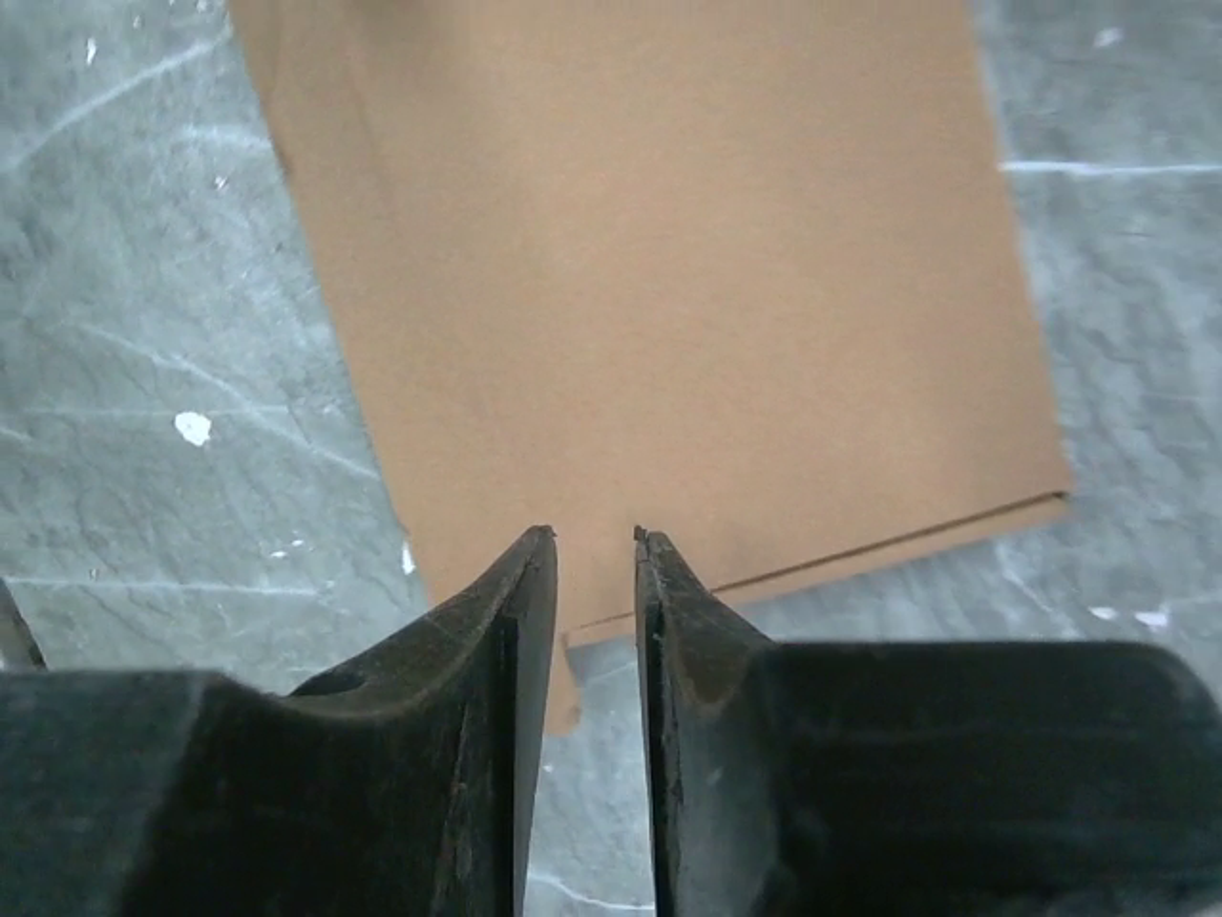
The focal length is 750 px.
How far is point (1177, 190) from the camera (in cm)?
20.5
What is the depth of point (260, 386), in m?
0.212
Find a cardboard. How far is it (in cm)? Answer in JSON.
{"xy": [669, 266], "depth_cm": 18.4}
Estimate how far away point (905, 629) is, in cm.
22.3
